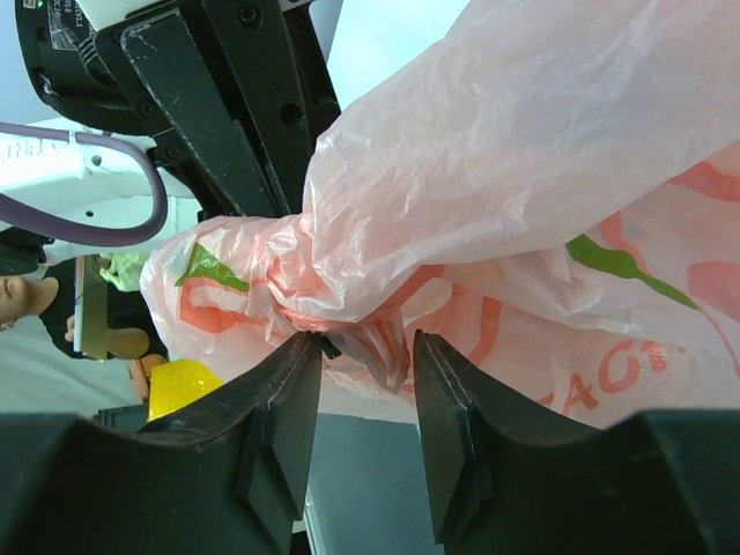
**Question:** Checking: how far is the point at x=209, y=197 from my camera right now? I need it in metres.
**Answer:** roughly 0.197 m

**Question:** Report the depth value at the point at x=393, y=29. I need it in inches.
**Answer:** roughly 20.1 in

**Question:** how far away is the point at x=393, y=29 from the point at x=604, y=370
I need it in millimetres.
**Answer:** roughly 501 mm

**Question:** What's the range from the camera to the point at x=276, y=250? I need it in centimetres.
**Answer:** roughly 12.0 cm

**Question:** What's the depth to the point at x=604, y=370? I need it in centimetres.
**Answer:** roughly 11.0 cm

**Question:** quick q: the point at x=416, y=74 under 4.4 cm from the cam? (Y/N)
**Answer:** N

